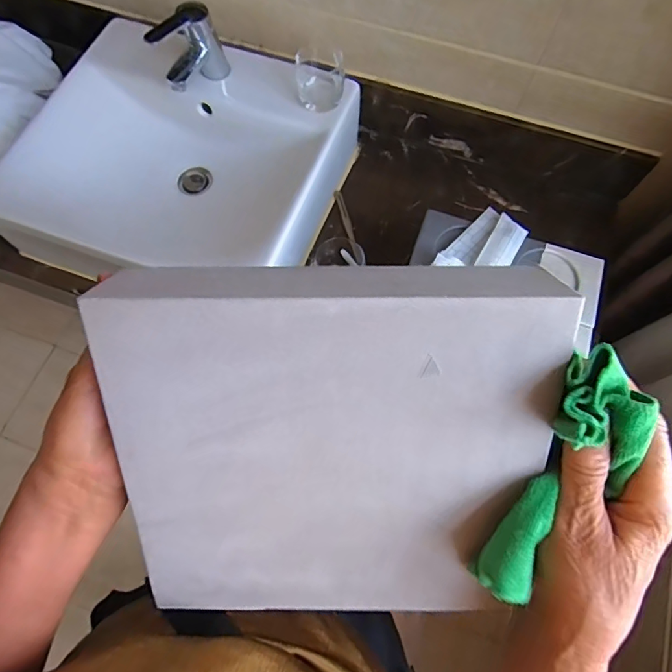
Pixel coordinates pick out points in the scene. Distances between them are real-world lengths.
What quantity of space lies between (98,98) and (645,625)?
120.3 centimetres

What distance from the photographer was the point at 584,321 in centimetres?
58.5

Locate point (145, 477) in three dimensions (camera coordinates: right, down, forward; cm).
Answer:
(-10.8, 8.0, 25.6)

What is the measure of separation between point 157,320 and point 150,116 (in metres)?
0.695

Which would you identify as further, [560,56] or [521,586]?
[560,56]

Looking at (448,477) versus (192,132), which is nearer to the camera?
(448,477)

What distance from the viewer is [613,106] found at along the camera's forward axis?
67.2cm

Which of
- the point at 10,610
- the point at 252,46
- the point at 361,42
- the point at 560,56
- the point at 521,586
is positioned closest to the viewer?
the point at 521,586

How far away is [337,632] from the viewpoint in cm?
37.0

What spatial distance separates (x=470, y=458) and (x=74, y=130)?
0.785m

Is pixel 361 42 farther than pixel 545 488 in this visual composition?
Yes

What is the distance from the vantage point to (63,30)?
1.049 m

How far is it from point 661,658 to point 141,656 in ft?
2.538

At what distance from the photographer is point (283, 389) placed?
0.233m

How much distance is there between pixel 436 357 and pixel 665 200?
2.435 ft

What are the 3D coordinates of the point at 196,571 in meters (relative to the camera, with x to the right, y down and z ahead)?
(-0.090, 0.152, 0.292)

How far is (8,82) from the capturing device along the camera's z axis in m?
0.759

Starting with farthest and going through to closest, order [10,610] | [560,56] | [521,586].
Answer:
[560,56] > [10,610] > [521,586]

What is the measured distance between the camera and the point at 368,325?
0.719 feet

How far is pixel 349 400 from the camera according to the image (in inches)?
9.33

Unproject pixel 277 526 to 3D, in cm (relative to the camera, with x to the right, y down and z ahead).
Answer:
(-3.5, 11.6, 27.6)

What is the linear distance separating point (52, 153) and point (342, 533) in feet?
2.430

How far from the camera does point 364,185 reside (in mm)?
823
